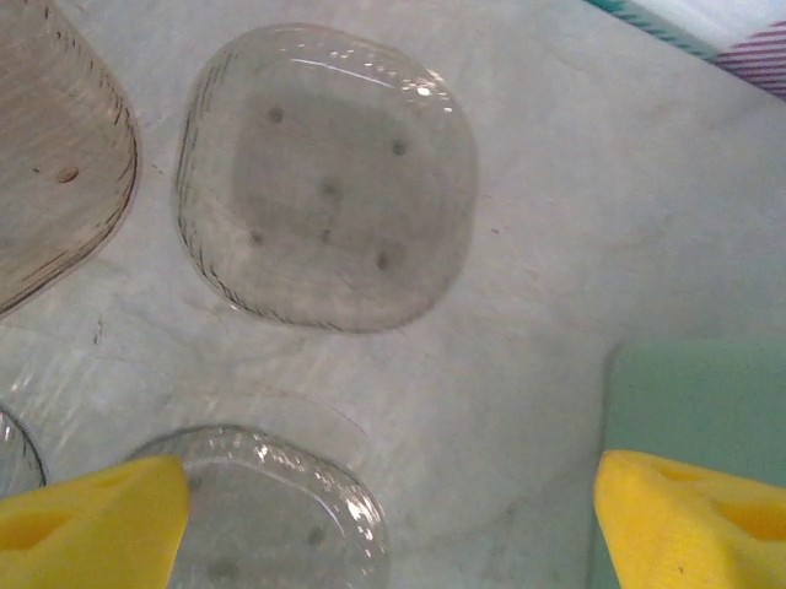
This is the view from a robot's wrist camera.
Relative to my fingertips, how far to the side is the plate at (x=326, y=178)? Roughly is fine.
3 cm left.
fingertips to the plate at (x=326, y=178), forward component along the gripper's pointing direction only? Roughly is fine.
18 cm.
In the tool frame, what's the up-or-down component of the offset to the plate at (x=326, y=178) from the tool axis? Roughly is fine.
2 cm up.
